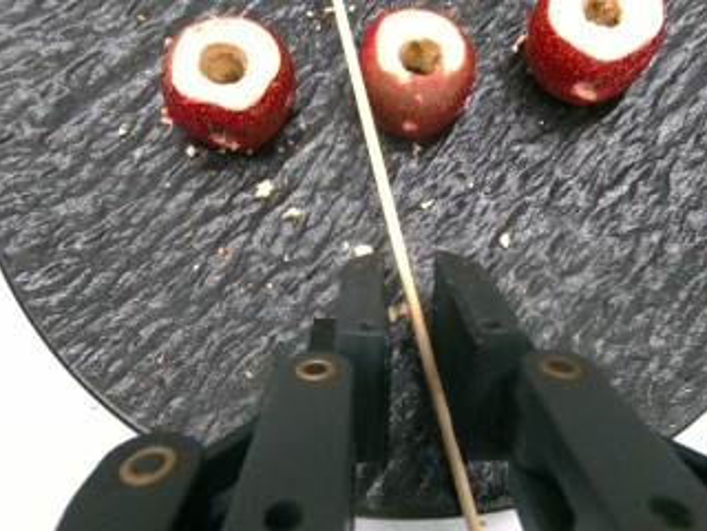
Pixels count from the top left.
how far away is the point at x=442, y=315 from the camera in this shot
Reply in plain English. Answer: In this image, the depth of the point at x=442, y=315 is roughly 0.087 m.
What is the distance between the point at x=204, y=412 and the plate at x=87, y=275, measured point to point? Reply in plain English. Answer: Straight-line distance, the point at x=204, y=412 to the plate at x=87, y=275: 0.042 m.
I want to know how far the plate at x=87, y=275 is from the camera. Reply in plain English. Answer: The range from the camera to the plate at x=87, y=275 is 0.110 m.
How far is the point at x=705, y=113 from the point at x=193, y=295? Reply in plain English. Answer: Between the point at x=705, y=113 and the point at x=193, y=295, the distance is 0.135 m.
